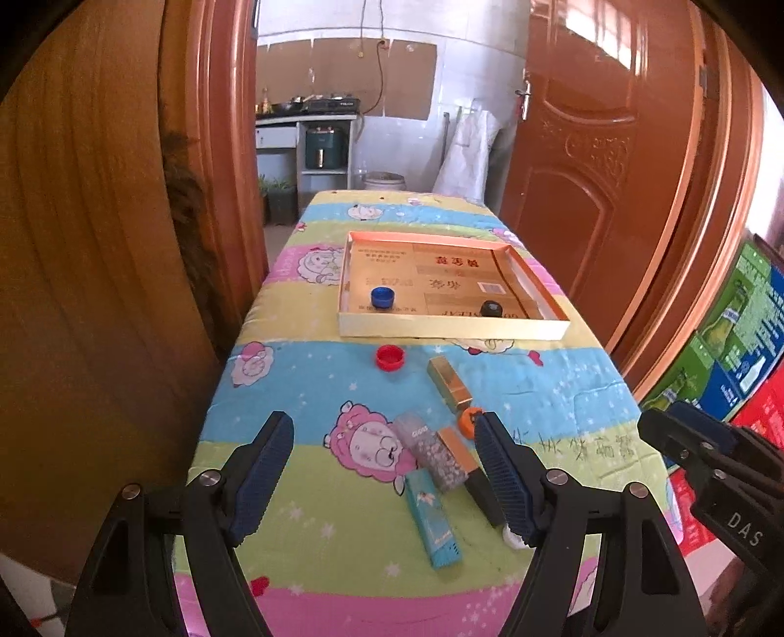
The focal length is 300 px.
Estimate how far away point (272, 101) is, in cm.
160.2
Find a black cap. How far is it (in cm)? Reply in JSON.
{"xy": [491, 307], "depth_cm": 38.4}
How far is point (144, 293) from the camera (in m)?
0.182
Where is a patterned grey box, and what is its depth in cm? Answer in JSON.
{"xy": [432, 451], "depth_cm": 22.7}
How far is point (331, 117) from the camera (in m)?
1.362
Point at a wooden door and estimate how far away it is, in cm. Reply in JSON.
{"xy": [588, 186], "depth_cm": 65.3}
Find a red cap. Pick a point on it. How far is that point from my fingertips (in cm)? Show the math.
Where the fingertips would meet: at (386, 414), depth: about 13.1 cm
Red cap: at (390, 356), depth: about 31.9 cm
Ahead = object depth - fingertip depth = 31.9 - 13.1 = 18.8 cm
Right of the fingertips: about 0.4 cm
Down from the fingertips: about -1.2 cm
Distance = sqrt(ahead^2 + right^2 + down^2) = sqrt(18.8^2 + 0.4^2 + (-1.2)^2) = 18.8 cm
